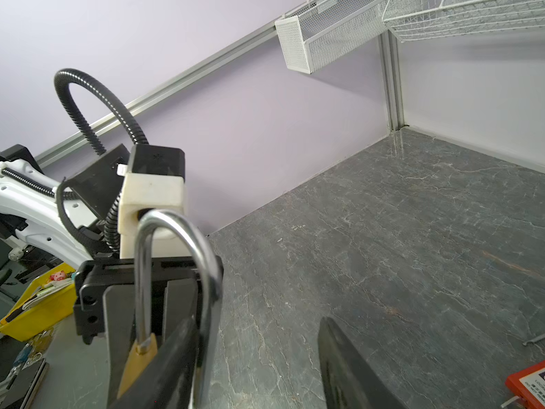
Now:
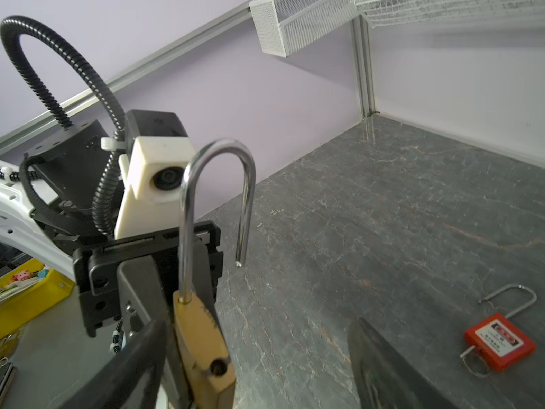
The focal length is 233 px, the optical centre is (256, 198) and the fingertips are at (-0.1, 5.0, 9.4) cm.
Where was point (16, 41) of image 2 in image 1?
[66, 87]
